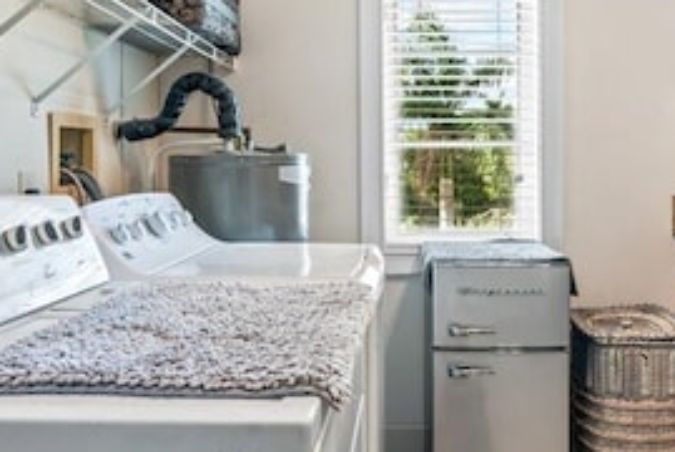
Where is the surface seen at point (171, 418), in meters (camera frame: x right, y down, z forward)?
(-0.15, 0.17, 0.72)

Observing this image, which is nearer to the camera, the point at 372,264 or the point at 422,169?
the point at 372,264

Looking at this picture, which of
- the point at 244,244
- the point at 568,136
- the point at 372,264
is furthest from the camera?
the point at 568,136

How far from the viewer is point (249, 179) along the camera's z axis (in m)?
2.34

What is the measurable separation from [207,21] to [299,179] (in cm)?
55

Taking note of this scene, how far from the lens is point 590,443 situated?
100 inches

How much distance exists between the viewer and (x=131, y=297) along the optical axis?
128 centimetres

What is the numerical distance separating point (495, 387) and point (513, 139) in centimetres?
101

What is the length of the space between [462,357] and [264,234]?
2.45ft

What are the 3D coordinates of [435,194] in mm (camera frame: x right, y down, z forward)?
(393, -128, 3009)

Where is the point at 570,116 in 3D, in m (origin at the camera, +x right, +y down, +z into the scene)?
(0.91, -0.42, 2.90)

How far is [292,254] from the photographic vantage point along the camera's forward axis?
1.92m

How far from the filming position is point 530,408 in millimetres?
2447

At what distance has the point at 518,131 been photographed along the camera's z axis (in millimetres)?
2955

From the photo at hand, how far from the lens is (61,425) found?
725 millimetres

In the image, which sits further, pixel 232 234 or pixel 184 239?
pixel 232 234

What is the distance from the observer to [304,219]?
2.45 meters

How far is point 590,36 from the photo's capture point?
2.87m

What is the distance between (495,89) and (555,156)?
352 millimetres

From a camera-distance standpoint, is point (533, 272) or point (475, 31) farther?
point (475, 31)

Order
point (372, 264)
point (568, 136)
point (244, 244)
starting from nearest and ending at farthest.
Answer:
point (372, 264), point (244, 244), point (568, 136)

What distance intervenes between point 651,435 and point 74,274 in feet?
6.31

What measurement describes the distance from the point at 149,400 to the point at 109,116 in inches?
71.4
